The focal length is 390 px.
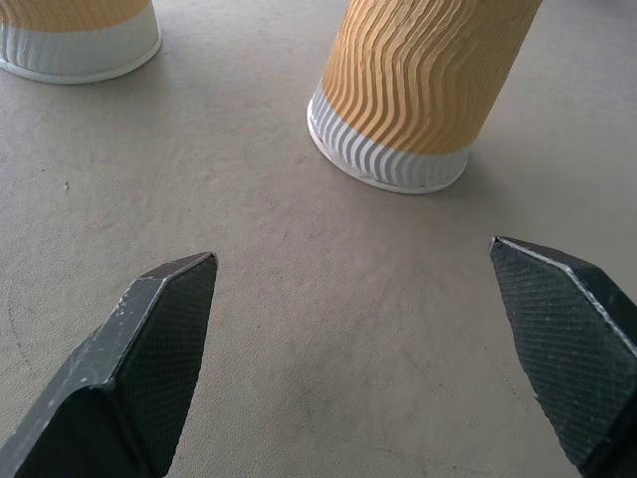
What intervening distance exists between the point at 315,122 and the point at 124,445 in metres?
0.150

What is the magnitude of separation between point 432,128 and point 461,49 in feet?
0.107

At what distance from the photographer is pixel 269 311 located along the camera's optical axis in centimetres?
13.1

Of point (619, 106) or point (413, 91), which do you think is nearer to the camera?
point (413, 91)

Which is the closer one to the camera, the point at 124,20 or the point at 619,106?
the point at 124,20

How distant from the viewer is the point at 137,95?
0.178 meters

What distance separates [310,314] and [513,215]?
105mm

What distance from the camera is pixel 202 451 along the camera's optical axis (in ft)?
0.338

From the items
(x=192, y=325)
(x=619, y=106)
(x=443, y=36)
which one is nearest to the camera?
(x=192, y=325)

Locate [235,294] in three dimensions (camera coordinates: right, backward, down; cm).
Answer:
(-2.8, -13.2, 1.8)

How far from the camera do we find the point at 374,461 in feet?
0.364

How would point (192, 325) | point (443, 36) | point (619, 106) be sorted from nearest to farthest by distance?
point (192, 325) → point (443, 36) → point (619, 106)

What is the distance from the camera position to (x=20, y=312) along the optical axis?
0.116m

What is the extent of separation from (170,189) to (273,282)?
56 millimetres

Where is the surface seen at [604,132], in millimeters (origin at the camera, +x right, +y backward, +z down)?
(166, -225, -64)

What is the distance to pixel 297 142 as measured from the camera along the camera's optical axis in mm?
179

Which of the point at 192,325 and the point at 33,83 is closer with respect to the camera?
the point at 192,325

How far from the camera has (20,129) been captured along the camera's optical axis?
0.155 meters

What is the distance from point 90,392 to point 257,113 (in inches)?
6.06

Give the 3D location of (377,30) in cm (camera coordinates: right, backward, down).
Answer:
(1.9, -13.0, -7.1)

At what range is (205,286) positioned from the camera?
90mm

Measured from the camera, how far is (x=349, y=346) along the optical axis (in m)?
0.129

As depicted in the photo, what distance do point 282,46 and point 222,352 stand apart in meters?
0.175
